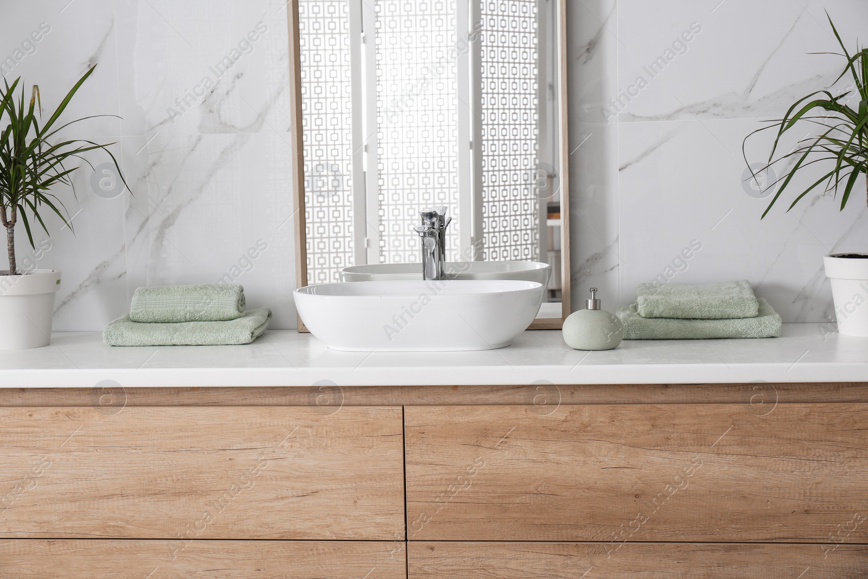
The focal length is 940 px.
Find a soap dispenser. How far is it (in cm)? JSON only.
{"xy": [593, 327], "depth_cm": 186.1}
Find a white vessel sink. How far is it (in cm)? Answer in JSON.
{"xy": [419, 314], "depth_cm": 181.8}
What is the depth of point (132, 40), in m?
2.163
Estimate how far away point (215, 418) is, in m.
1.773
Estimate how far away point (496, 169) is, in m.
2.095
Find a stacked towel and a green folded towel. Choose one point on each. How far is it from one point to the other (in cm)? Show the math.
Stacked towel: pixel (187, 317), depth ~ 204.0 cm
Green folded towel: pixel (699, 325), depth ~ 194.8 cm
Difference across the image ~ 108.7 cm
Depth difference = 204.0 - 194.8 = 9.2 cm
Total distance = sqrt(difference across the image**2 + depth difference**2) = sqrt(108.7**2 + 9.2**2) = 109.1 cm
